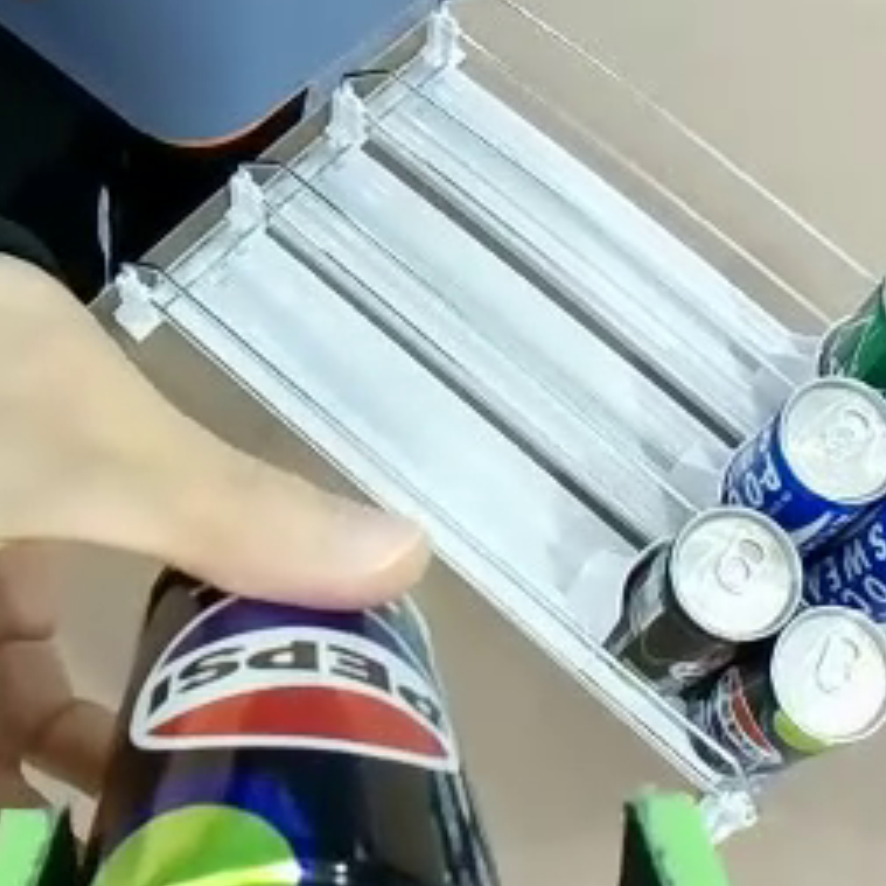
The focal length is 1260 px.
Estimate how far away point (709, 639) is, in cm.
45.0
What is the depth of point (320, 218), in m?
0.634
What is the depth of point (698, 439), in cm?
59.8
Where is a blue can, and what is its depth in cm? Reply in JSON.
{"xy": [828, 453], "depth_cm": 45.3}
